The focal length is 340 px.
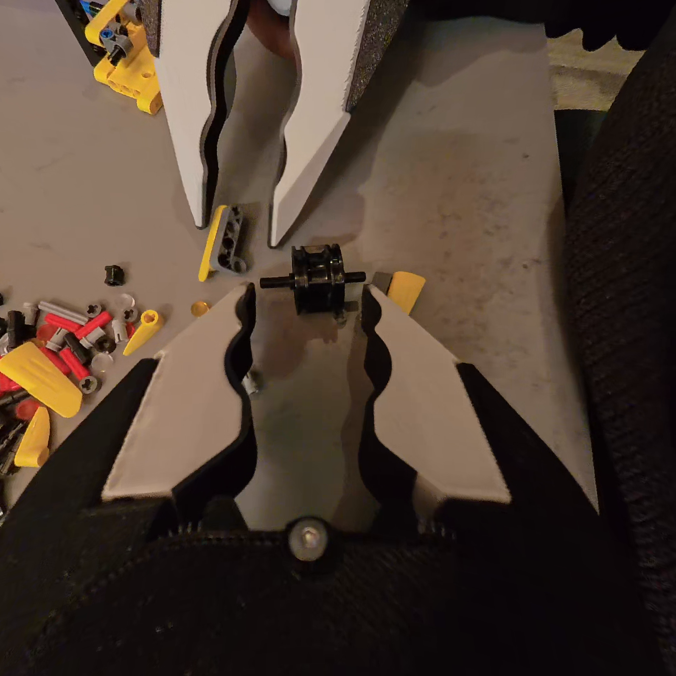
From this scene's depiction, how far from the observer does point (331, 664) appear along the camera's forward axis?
43 mm

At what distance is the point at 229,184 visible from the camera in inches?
6.87

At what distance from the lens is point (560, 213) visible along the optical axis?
0.640 feet

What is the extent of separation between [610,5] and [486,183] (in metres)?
0.143

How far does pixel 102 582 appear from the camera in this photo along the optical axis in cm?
4.7

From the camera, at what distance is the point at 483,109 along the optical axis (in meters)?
0.208

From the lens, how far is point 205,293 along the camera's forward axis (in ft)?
0.521

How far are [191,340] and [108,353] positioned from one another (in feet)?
0.244

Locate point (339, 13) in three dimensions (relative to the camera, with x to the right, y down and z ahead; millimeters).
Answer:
(0, -113, 114)

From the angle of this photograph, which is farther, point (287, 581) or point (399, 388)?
point (399, 388)

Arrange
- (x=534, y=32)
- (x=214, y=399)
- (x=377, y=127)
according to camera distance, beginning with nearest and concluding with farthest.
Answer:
1. (x=214, y=399)
2. (x=377, y=127)
3. (x=534, y=32)

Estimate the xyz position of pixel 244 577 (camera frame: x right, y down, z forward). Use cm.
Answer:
(-1.3, 3.3, 4.8)

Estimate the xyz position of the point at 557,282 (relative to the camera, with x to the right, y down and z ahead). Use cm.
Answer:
(11.2, -2.9, 18.3)

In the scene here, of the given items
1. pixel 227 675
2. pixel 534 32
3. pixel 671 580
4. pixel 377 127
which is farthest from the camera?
pixel 534 32

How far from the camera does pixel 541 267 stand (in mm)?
185

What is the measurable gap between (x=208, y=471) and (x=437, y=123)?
0.726ft

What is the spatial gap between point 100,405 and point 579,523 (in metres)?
0.099

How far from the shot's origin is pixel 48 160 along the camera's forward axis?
16.5cm

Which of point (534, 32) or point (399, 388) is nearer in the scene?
point (399, 388)

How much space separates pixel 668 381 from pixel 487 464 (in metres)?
0.110

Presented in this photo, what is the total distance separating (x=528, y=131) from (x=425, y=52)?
83 millimetres

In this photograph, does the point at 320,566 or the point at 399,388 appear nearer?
the point at 320,566

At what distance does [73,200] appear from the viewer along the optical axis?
0.528 ft
